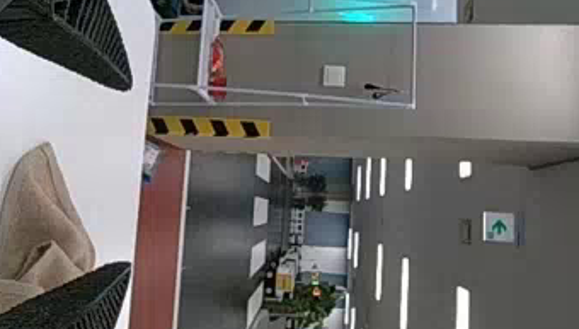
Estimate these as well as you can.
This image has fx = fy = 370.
For the spot at 171,108 and the spot at 431,222, which is farther from the camera? Answer in a sentence. -> Of the pair the spot at 171,108 and the spot at 431,222, the one farther out is the spot at 431,222.
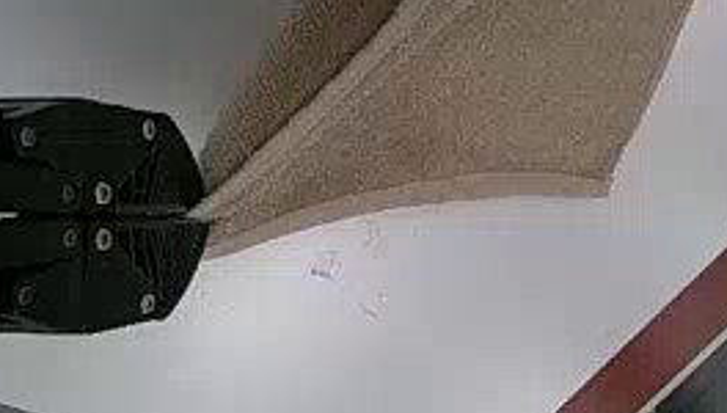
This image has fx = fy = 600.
For the spot at 673,320 and the spot at 513,295, which is farther from the camera? Answer in a sentence. -> Of the pair the spot at 673,320 and the spot at 513,295, the one farther out is the spot at 673,320.
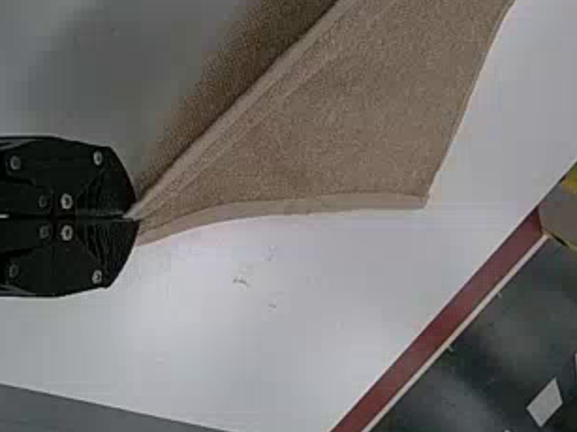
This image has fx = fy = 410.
For the spot at 532,397 and the spot at 59,113, which is farther from the camera? Answer in a sentence. -> Of the pair the spot at 532,397 and the spot at 59,113, the one farther out is the spot at 532,397.
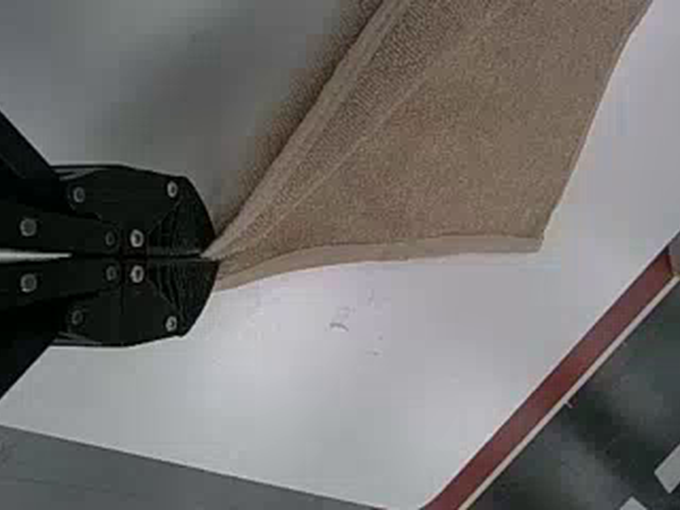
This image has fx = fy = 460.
For the spot at 598,392 and the spot at 324,417, which is farther from the camera? Answer in a sentence. -> Of the pair the spot at 598,392 and the spot at 324,417, the one farther out is the spot at 598,392.
